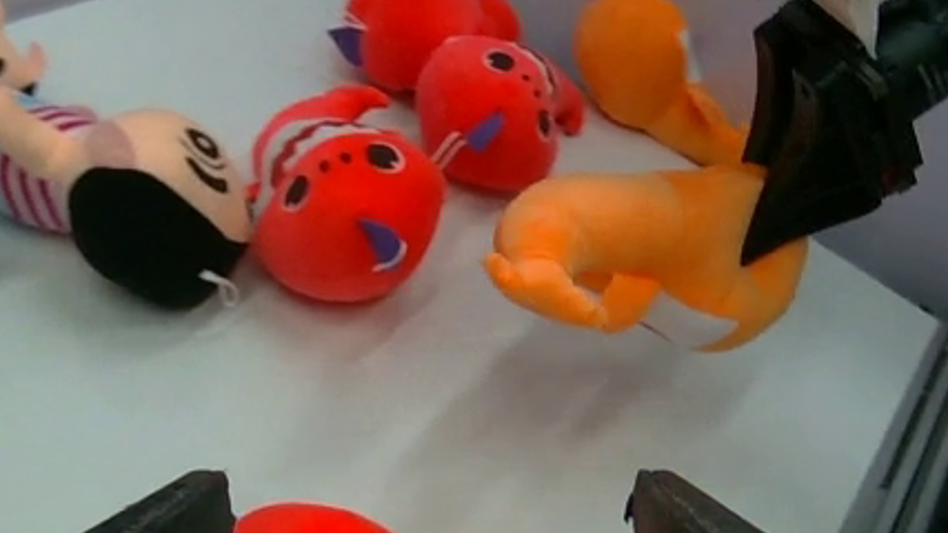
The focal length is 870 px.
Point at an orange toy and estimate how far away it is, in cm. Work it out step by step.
Location: (651, 243)
Edges: (647, 174), (647, 325)
Size in pixels = 325 - 174 = 151 px
True size: about 8.0 cm
Depth = focal length * true size / size in pixels = 870 * 8.0 / 151 = 46.1 cm
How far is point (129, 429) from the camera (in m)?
0.463
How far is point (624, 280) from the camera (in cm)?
45.5
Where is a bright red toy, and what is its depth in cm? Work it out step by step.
Location: (347, 189)
Edges: (258, 256), (416, 144)
Size in pixels = sqrt((416 - 258)^2 + (256 - 144)^2) = 194 px
True size: about 11.5 cm
Depth = focal length * true size / size in pixels = 870 * 11.5 / 194 = 51.6 cm
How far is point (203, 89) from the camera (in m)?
0.662
